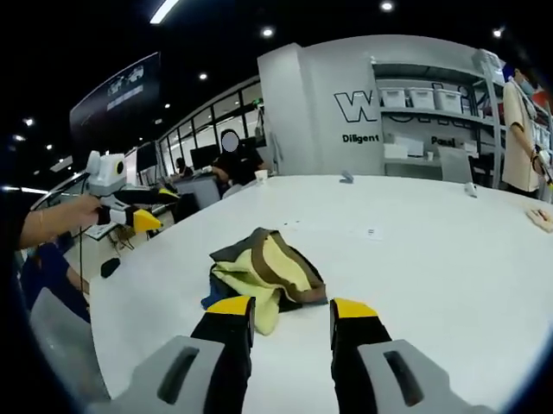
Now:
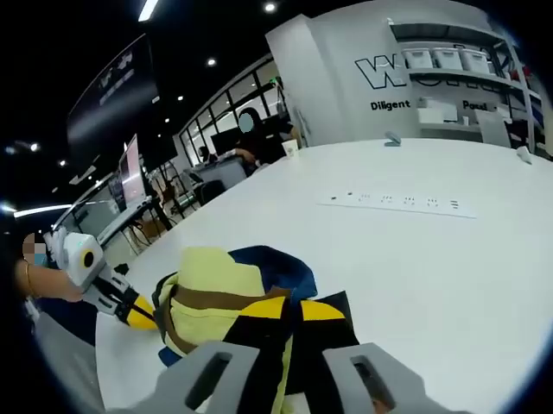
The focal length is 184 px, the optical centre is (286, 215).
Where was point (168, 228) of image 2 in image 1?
[151, 235]
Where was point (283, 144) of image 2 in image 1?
[256, 173]
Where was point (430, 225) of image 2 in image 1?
[346, 244]
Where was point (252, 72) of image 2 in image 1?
[238, 91]
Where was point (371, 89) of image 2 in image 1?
[346, 122]
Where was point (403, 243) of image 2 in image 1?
[323, 254]
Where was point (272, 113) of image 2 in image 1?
[250, 134]
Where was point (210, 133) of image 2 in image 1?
[189, 146]
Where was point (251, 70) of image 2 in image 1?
[237, 89]
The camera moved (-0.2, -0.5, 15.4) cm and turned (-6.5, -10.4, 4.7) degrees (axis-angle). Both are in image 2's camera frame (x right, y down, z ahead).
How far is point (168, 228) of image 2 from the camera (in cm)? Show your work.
Same point in image 1: (151, 235)
Lens distortion: too large to triangulate
Estimated depth ≈ 73.0 cm
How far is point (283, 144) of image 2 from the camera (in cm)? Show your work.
Same point in image 1: (256, 173)
Lens distortion: small
Corrected for the turn = (256, 173) rotated by (6.5, 10.4, -4.7) degrees = (285, 152)
Parallax in y = 152 − 144 = 8 px, too small to triangulate
Estimated depth ≈ 81.2 cm
